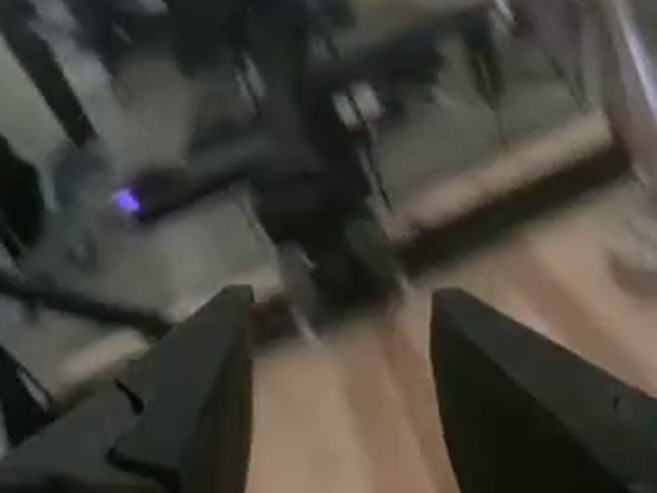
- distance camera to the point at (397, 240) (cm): 81.8
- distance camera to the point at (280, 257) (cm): 78.0
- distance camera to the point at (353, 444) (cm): 60.6
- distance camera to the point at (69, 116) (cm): 421.1
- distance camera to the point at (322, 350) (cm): 73.8
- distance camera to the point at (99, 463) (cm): 6.0
